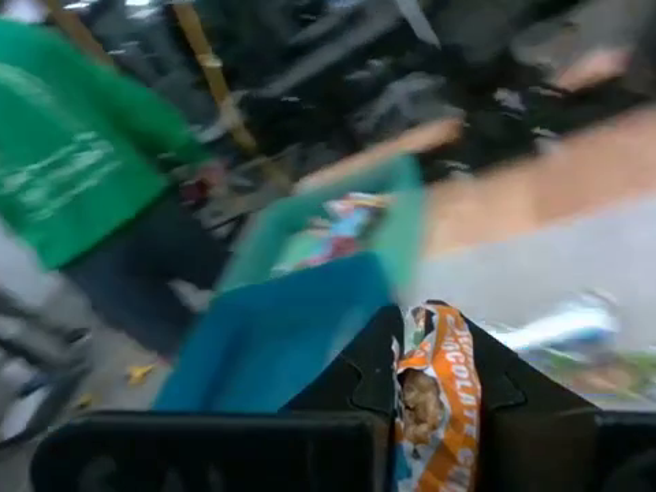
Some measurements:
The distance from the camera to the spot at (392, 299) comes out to 45.5cm.
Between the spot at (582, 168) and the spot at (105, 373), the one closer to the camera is the spot at (582, 168).
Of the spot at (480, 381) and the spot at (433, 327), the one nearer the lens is the spot at (480, 381).
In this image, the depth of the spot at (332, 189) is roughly 64.3cm.
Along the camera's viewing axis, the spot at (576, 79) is 56.5cm out.
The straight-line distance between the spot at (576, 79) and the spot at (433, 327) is 61.6cm.
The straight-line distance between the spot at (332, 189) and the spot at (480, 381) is 58.7cm.
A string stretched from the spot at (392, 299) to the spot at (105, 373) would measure 295.9cm.
